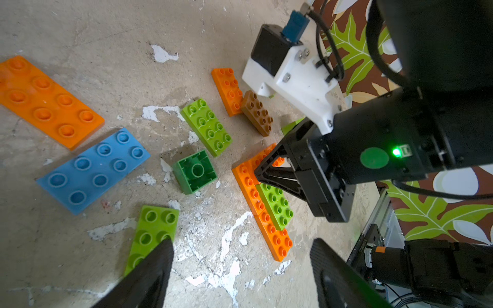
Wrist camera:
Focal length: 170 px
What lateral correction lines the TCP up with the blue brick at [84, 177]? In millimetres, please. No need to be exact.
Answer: 118 to the left
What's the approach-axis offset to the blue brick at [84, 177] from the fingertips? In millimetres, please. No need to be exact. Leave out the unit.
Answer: 43
